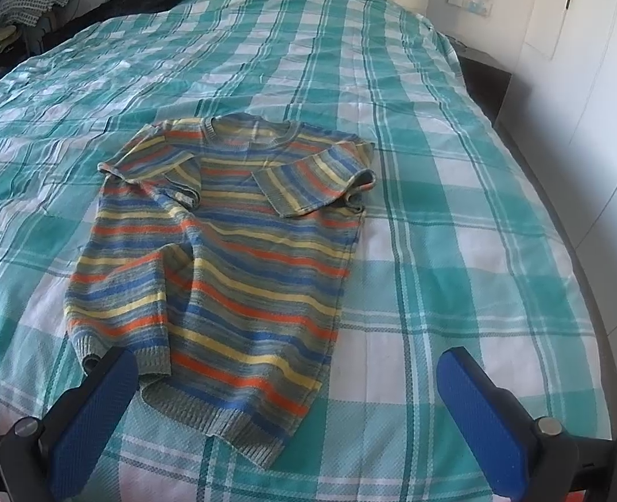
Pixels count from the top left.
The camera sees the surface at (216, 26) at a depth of 45.3 in.
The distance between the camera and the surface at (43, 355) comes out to 10.6 in.
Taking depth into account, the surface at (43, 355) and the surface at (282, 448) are 9.9 in apart.
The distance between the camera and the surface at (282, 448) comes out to 10.0 in.
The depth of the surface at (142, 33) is 44.8 in.
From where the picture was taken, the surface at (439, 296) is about 15.1 in away.
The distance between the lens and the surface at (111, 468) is 9.0 in.
